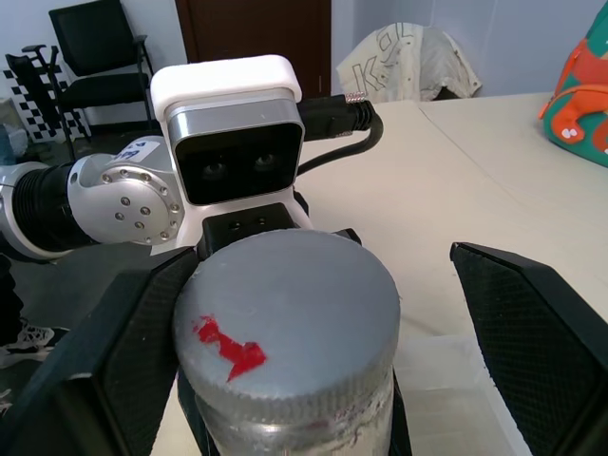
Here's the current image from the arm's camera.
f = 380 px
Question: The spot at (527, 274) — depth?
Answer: 7.3 cm

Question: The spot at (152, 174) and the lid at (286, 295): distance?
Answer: 17.2 cm

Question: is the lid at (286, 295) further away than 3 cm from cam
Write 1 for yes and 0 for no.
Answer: 1

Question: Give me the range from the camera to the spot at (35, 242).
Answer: 25.0 cm

